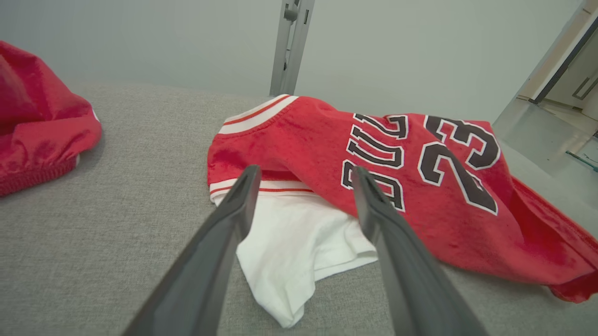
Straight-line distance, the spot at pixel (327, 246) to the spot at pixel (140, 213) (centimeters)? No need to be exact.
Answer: Approximately 16 cm.
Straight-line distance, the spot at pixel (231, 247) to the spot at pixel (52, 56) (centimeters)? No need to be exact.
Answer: Approximately 86 cm.
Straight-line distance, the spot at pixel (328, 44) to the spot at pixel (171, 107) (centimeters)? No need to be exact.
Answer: Approximately 52 cm.
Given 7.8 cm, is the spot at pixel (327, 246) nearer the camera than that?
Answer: No.
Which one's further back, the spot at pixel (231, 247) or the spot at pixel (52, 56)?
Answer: The spot at pixel (52, 56).
